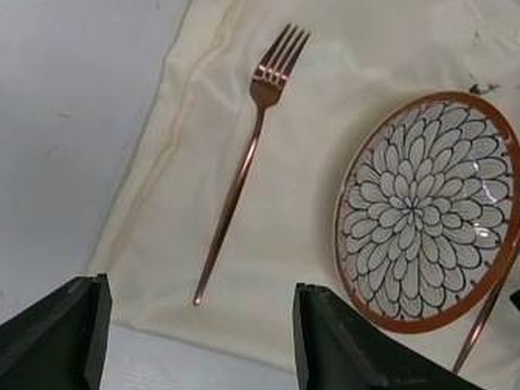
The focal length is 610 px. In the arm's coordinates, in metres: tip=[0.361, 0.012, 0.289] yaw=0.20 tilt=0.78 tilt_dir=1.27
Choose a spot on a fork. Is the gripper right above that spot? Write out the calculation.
Fork: at (269, 81)
Going straight down, the gripper lands at: (29, 168)
Offset right in the image ~ 0.167 m
Offset up in the image ~ 0.056 m
Image right, in the arm's axes = (cos(yaw), sin(yaw)) = (cos(0.20), sin(0.20)) = (0.980, 0.199)
Image up, in the arm's axes = (-sin(yaw), cos(yaw)) = (-0.199, 0.980)
Move = offset right * image right + offset up * image up = 0.167 * (0.980, 0.199) + 0.056 * (-0.199, 0.980) = (0.153, 0.088) m
Goal = tip + move = (0.361, 0.012) + (0.153, 0.088) = (0.514, 0.100) m
Distance to move = sqrt(0.153**2 + 0.088**2) = 0.177 m
Lined up (within 0.02 m)? 0.177 >= 0.02, so no
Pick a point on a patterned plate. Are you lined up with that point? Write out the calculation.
Patterned plate: at (430, 205)
Going straight down, the gripper lands at: (29, 168)
Offset right in the image ~ 0.334 m
Offset up in the image ~ -0.046 m
Image right, in the arm's axes = (cos(yaw), sin(yaw)) = (cos(0.20), sin(0.20)) = (0.980, 0.199)
Image up, in the arm's axes = (-sin(yaw), cos(yaw)) = (-0.199, 0.980)
Move = offset right * image right + offset up * image up = 0.334 * (0.980, 0.199) + (-0.046) * (-0.199, 0.980) = (0.336, 0.021) m
Goal = tip + move = (0.361, 0.012) + (0.336, 0.021) = (0.697, 0.033) m
Distance to move = sqrt(0.336**2 + 0.021**2) = 0.337 m
Lined up (within 0.02 m)? 0.337 >= 0.02, so no
